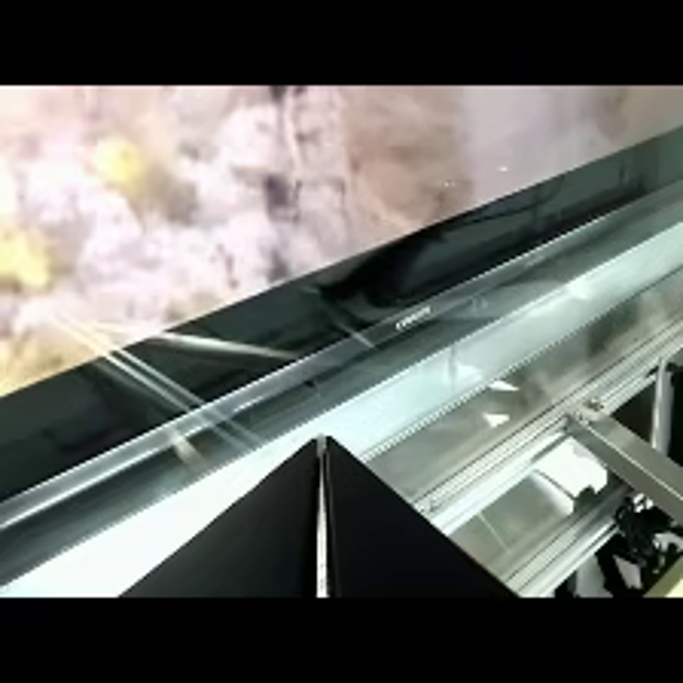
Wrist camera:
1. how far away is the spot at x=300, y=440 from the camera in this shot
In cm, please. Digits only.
37.3
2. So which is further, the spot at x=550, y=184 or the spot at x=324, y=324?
spot at x=550, y=184
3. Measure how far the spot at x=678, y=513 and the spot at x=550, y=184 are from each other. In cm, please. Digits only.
21.8
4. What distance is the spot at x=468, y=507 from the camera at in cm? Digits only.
45.5
